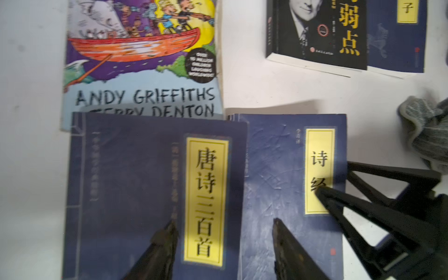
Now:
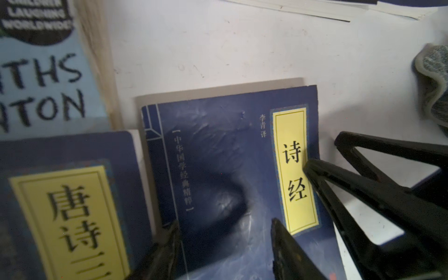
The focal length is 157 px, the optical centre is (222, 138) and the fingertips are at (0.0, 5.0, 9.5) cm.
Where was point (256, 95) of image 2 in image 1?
[295, 116]
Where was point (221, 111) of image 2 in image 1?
[272, 123]
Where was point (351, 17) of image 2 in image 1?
[352, 74]
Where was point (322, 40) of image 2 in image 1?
[331, 87]
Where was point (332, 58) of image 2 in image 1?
[337, 99]
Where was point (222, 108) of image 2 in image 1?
[273, 121]
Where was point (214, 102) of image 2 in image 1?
[269, 117]
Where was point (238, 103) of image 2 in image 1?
[283, 119]
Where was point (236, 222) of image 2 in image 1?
[272, 193]
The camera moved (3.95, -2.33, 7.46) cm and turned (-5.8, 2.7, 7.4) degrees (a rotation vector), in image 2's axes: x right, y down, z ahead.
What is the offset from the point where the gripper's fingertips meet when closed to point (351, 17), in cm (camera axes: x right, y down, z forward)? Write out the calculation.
Match in image 1: (352, 74)
Lens distortion: small
With the camera's turn undone = (352, 74) rotated by (5.8, -2.7, -7.4) degrees = (336, 41)
Parallax in y = 41 - 17 = 24 px
Pixels from centre = 41 - 138 = -97 px
Depth = (focal length × move down - pixels from centre × move ahead) / parallax = (157 × (-2.33) - (-97) × 7.46) / 24 = (-365.81 - (-723.62)) / 24 = 357.81 / 24 = 14.9 cm
Right of the camera ≈ 12.3 cm
Down from the camera ≈ -10.8 cm
From the fingertips = (right, down, depth) - fingertips = (12.3, -10.8, 14.9) - (0.0, 5.0, 9.5) = (12.3, -15.8, 5.4) cm
Would closing now pinch that exact spot? no
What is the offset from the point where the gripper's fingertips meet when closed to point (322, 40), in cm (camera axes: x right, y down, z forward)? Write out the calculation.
Match in image 1: (331, 87)
Lens distortion: small
With the camera's turn undone = (331, 87) rotated by (5.8, -2.7, -7.4) degrees = (316, 57)
Parallax in y = 57 - 40 = 17 px
Pixels from centre = 57 - 138 = -81 px
Depth = (focal length × move down - pixels from centre × move ahead) / parallax = (157 × (-2.33) - (-81) × 7.46) / 17 = (-365.81 - (-604.26)) / 17 = 238.45 / 17 = 14.0 cm
Right of the camera ≈ 8.9 cm
Down from the camera ≈ -8.2 cm
From the fingertips = (right, down, depth) - fingertips = (8.9, -8.2, 14.0) - (0.0, 5.0, 9.5) = (8.9, -13.2, 4.5) cm
Would closing now pinch that exact spot? no
